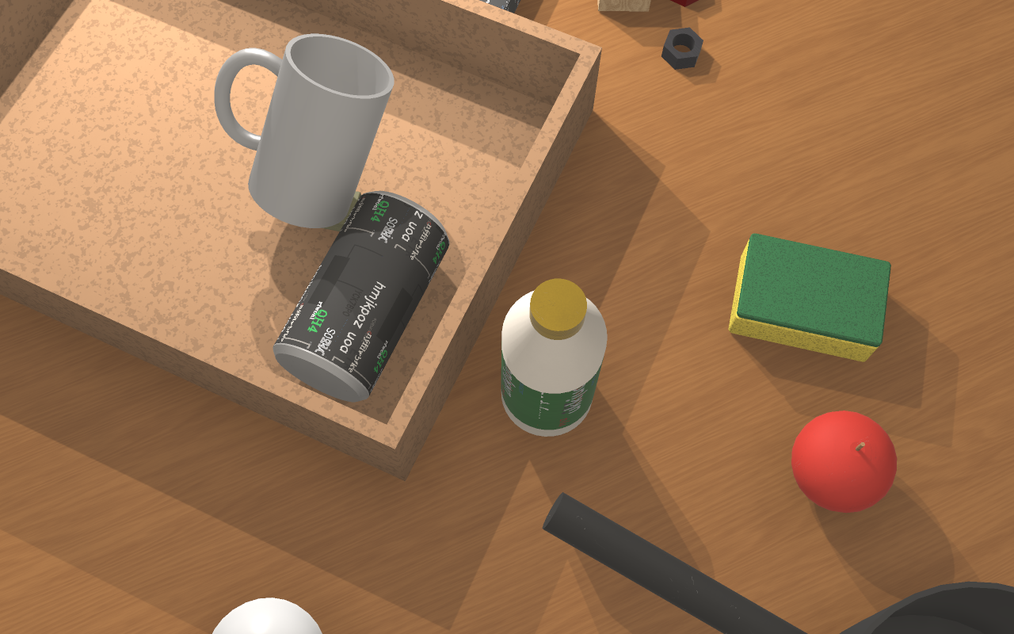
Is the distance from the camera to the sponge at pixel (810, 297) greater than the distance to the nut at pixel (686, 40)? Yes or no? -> no
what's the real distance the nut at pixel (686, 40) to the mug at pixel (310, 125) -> about 30.6 cm
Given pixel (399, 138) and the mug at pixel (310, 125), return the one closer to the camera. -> the mug at pixel (310, 125)
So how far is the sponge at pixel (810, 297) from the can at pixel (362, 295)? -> about 28.4 cm
